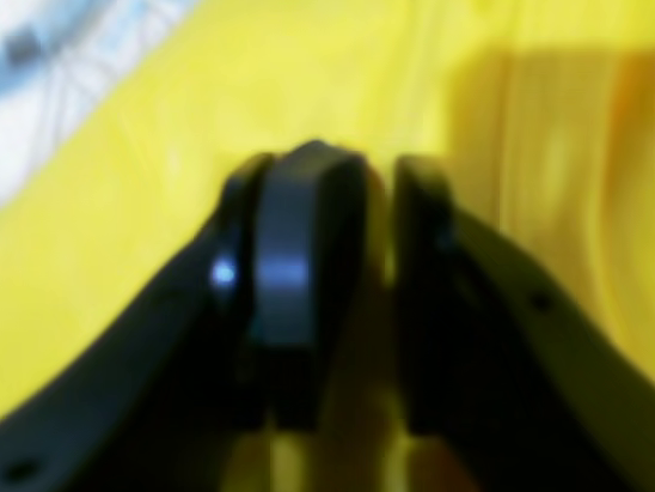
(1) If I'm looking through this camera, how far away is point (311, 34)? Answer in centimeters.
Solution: Looks like 12.1 cm.
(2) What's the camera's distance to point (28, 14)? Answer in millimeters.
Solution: Approximately 121 mm.
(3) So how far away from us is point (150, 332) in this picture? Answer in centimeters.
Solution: Its depth is about 8.0 cm.
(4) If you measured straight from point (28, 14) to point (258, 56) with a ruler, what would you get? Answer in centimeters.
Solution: I get 4.3 cm.
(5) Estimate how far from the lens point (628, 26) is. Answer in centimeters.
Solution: Roughly 11.6 cm from the viewpoint.
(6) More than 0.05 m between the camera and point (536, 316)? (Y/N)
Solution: Y
